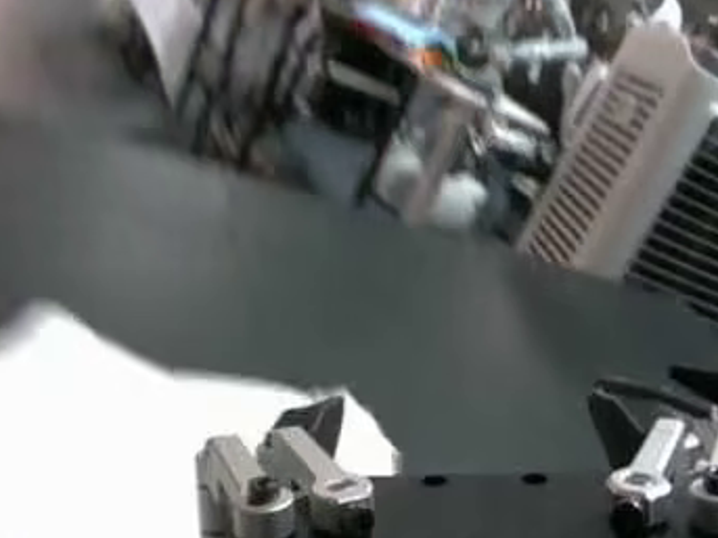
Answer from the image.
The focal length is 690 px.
Question: Quick check: how far is the point at (526, 363) from the point at (413, 363)? (in feet) Leave out the unit.
Answer: 0.4

Question: Need the closer of the point at (413, 363) and the point at (111, 78) to the camera.
Answer: point at (413, 363)

Question: Depth reading at the point at (281, 139)? (in feet) Leave out the unit.
Answer: 11.0

Question: What distance is the point at (170, 141) from the camera at? (in feet) Leave out the unit.
Answer: 9.2

Question: Depth estimate for the point at (700, 7), please. (in feet) Leave out the unit.
Answer: 20.3

Question: Estimate the camera's range to the point at (526, 363). (in feet) Leave out the unit.
Answer: 1.8

Question: The point at (181, 227) is how far from the camera? (in feet) Leave out the unit.
Answer: 1.7

Question: Between the point at (181, 227) and the point at (111, 78), what's the distance? (in feet) Leave out the unit.
Answer: 9.7

